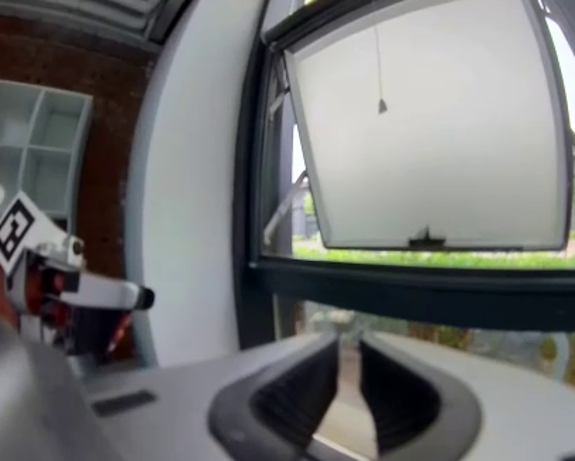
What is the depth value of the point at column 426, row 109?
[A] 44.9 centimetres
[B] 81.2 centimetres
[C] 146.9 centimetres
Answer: [A]
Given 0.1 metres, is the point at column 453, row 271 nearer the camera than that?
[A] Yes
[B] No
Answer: [B]
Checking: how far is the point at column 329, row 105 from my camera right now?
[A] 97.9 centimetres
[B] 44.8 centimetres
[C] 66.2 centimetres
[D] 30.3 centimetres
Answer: [C]
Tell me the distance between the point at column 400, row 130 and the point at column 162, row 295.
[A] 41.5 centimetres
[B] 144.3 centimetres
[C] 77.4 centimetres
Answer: [C]
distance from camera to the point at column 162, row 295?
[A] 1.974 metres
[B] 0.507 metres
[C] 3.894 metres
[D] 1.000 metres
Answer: [B]
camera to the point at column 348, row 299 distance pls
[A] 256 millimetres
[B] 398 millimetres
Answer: [B]
